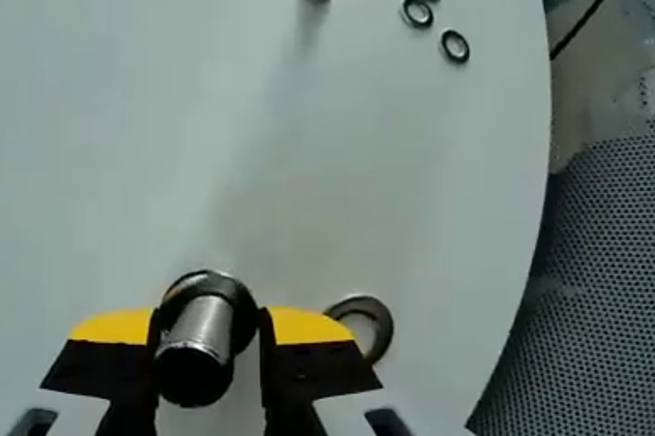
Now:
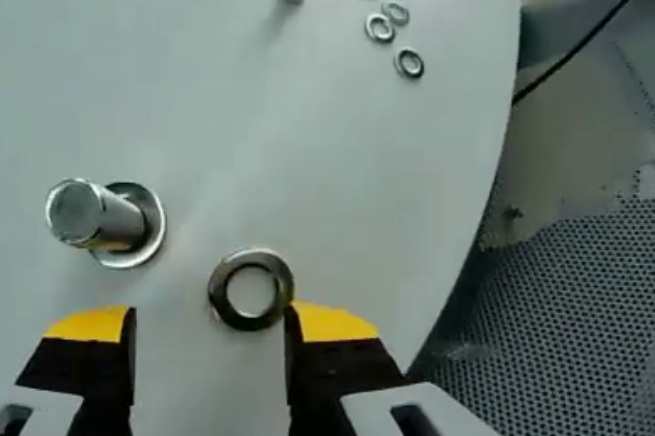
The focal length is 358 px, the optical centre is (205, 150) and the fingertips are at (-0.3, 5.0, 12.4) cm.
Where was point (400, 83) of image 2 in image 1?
[449, 70]
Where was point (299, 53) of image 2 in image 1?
[343, 60]
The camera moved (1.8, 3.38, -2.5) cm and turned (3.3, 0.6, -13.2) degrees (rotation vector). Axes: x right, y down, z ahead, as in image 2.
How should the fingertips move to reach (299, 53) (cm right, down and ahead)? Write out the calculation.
Match in image 1: (343, 60)
Lens distortion: small
Without the rotation = (343, 60) rotated by (-3.3, -0.6, 13.2) degrees = (352, 115)
Parallax in y = 115 - 53 = 62 px
Pixels from centre = 115 - 150 = -35 px
Depth = (focal length · move down - pixels from centre · move ahead) / parallax = (358 · 3.38 - (-35) · (-2.5)) / 62 = (1210.04 - 87.5) / 62 = 1122.54 / 62 = 18.1 cm
Right of the camera ≈ 5.0 cm
Down from the camera ≈ -5.1 cm
From the fingertips = (right, down, depth) - fingertips = (5.0, -5.1, 18.1) - (-0.3, 5.0, 12.4) = (5.3, -10.1, 5.7) cm
Would the fingertips close on that exact spot? no
